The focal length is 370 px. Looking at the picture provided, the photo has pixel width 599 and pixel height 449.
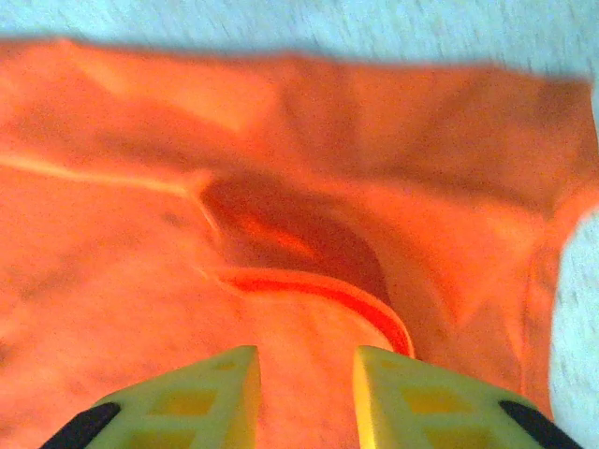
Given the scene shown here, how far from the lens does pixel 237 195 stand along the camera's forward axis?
0.213 meters

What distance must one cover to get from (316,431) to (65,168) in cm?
22.8

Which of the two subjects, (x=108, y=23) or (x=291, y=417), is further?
(x=108, y=23)

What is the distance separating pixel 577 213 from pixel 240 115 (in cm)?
19.3

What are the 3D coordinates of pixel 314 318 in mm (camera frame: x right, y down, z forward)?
(8, 51, 206)

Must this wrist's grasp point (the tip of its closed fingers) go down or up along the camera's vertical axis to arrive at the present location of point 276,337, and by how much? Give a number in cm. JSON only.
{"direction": "down", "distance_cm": 2.8}

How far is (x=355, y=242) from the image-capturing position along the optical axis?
20.3cm

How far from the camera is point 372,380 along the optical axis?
7.2 cm

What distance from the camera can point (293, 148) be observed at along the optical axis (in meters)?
0.213

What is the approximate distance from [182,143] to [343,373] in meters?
0.163

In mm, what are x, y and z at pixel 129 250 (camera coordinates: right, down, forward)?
(-107, 14, 229)

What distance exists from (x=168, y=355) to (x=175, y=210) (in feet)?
0.288

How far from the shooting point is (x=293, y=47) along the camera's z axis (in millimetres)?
220

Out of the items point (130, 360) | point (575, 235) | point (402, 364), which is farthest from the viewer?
point (130, 360)

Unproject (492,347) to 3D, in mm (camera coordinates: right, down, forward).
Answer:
(101, 63, 191)

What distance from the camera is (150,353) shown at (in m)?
0.223

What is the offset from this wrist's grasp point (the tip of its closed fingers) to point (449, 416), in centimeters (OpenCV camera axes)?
(2.3, -0.4, -3.4)

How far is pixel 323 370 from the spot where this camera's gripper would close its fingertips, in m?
0.121

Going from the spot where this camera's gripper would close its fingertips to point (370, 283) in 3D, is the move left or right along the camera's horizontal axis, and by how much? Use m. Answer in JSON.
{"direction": "right", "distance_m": 0.036}

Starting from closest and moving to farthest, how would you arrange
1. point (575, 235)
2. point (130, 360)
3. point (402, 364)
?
point (402, 364) < point (575, 235) < point (130, 360)

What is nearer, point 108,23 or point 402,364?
point 402,364

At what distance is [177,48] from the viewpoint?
233mm

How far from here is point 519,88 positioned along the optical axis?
197mm

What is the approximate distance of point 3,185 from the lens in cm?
24.8

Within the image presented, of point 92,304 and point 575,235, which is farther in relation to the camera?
point 92,304

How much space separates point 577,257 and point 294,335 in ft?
0.509
